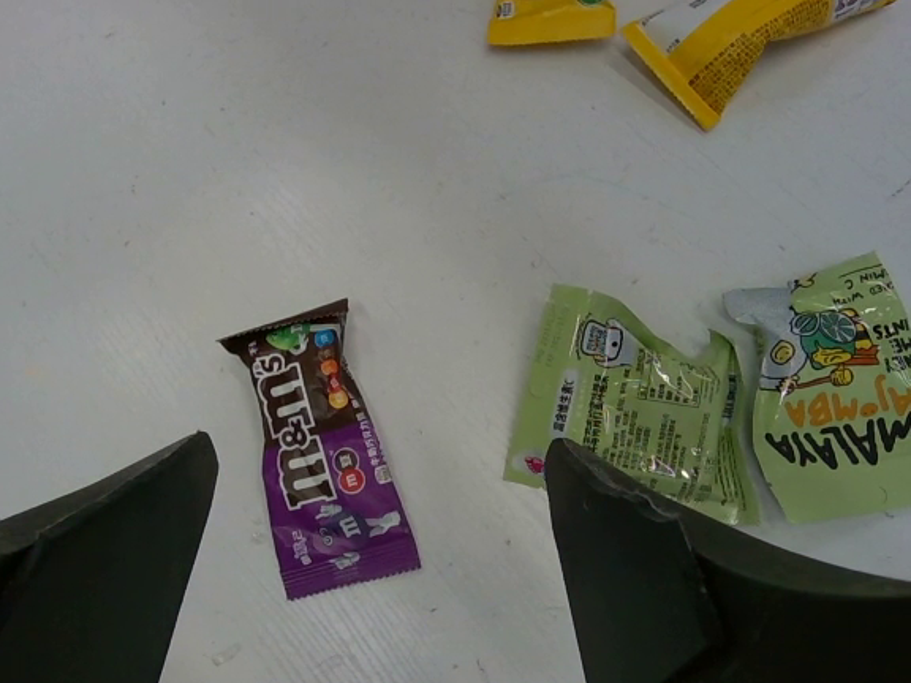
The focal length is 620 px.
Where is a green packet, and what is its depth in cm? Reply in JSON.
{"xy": [611, 389], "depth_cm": 26.4}
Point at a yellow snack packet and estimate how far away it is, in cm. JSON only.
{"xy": [701, 43], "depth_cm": 29.2}
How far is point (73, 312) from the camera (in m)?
0.331
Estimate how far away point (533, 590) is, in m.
0.265
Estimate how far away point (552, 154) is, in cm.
31.4
